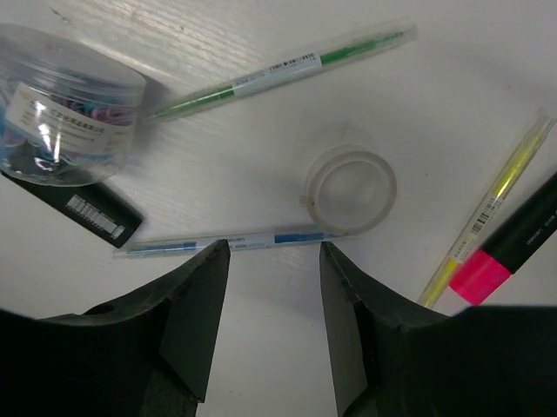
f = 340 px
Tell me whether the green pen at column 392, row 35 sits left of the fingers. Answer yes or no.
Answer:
no
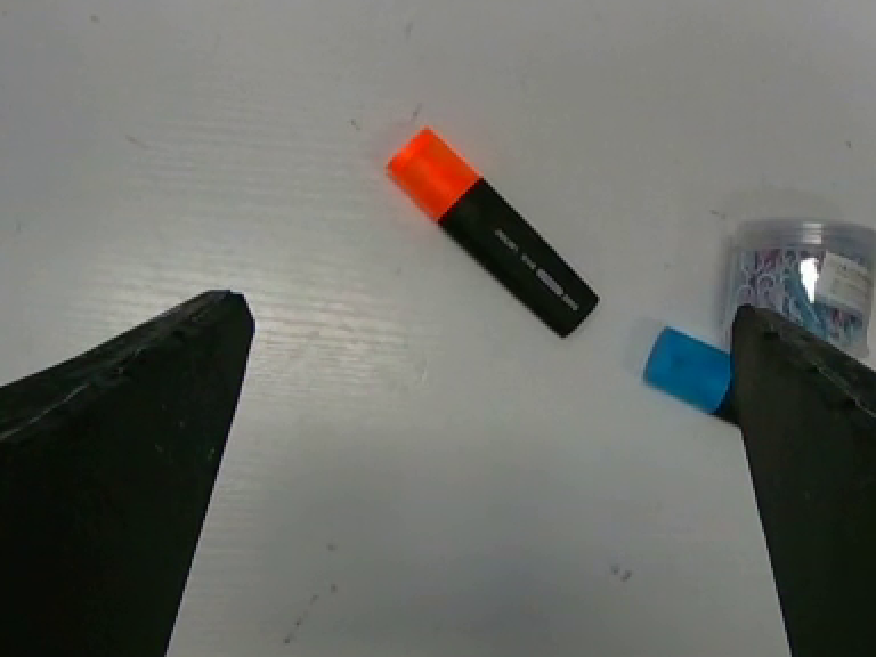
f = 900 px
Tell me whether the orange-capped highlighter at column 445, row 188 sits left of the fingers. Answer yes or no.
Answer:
yes
